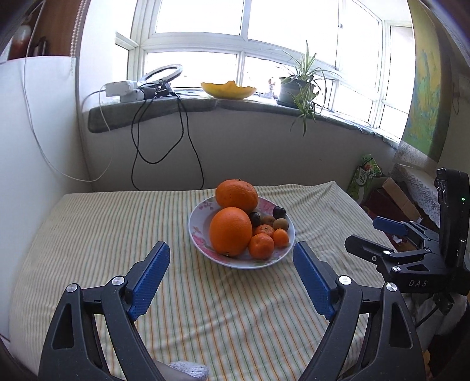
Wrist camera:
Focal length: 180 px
If a flash went off at the camera, which object would its light reach first, the fruit group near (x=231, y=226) or the potted plant? -> the fruit group
A laser rangefinder at the camera fires one pulse that strikes both the potted plant and the fruit group. Does the reflection off the potted plant come back earlier? -> no
